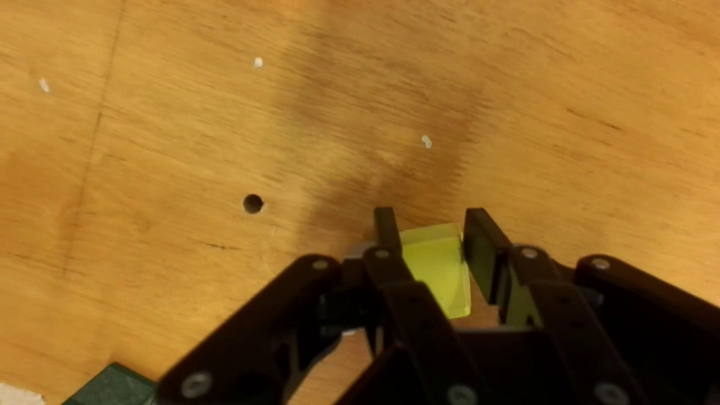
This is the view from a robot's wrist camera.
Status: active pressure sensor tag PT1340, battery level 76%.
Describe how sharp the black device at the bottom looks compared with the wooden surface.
The black device looks somewhat blurry, while the wood grain behind it is sharper.
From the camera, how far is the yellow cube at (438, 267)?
Roughly 16.2 cm.
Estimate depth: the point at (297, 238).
Roughly 19.8 cm.
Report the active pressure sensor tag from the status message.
The active pressure sensor tag is PT1340.
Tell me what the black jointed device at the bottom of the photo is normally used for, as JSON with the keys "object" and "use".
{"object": "gripper", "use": "grasping and holding objects"}
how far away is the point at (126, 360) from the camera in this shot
Roughly 21.1 cm.
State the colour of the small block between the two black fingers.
The small block is yellow, with a slightly greenish tint.
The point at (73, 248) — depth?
Roughly 20.5 cm.
